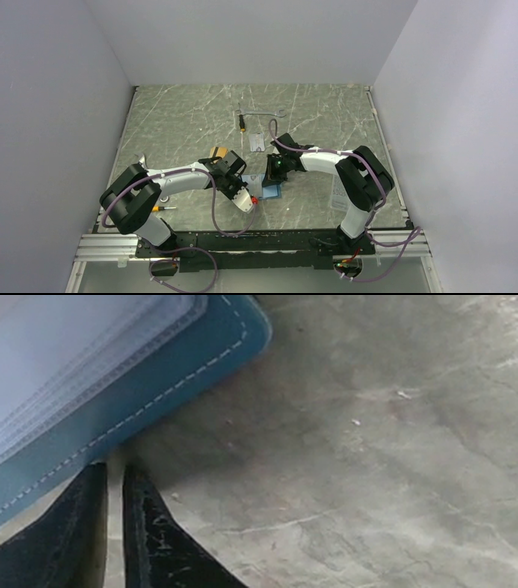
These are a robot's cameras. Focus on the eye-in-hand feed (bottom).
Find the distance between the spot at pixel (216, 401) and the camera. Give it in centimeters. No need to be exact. Maybe 13 centimeters.
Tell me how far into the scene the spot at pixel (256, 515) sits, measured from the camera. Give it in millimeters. 150 millimeters, roughly.
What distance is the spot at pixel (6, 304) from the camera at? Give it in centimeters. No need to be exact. It's roughly 11 centimeters from the lens.
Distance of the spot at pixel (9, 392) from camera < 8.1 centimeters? Nope
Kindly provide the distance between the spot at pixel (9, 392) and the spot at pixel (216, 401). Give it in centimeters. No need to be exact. Roughly 4 centimeters.
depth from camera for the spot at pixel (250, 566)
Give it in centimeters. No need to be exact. I'd say 16 centimeters.
